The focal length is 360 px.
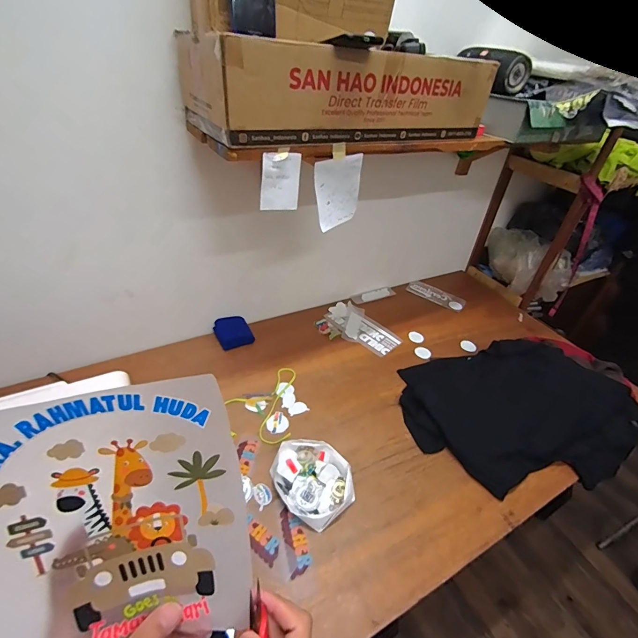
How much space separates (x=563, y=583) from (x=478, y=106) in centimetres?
181.8

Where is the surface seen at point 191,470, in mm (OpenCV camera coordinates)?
(-91, 108, 255)

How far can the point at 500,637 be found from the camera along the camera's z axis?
1.28 m

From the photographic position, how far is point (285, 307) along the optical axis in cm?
132.4

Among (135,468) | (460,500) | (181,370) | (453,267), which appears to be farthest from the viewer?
(453,267)

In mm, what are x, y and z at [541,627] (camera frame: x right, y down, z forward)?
(861, 1197, 1390)

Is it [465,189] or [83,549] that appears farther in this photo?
[465,189]

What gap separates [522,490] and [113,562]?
94.8 cm

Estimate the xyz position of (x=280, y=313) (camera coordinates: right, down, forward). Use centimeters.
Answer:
(-14.1, -2.0, 132.7)

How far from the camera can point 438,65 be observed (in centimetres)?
73.5

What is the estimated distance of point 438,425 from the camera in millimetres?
976

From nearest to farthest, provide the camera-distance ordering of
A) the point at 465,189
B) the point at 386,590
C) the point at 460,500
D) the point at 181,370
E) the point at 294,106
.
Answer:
1. the point at 294,106
2. the point at 386,590
3. the point at 460,500
4. the point at 181,370
5. the point at 465,189

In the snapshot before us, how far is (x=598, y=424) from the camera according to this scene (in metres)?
0.93

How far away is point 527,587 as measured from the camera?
4.824ft

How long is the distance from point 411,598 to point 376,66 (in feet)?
3.33

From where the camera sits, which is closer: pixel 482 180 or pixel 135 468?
pixel 135 468

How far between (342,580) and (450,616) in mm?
1038

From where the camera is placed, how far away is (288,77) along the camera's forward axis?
23.73 inches

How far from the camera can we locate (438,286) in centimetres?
162.3

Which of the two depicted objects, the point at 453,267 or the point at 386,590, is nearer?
the point at 386,590

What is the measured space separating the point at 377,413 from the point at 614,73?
3.222ft

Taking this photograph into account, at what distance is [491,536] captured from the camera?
801 mm

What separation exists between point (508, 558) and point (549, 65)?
5.764ft
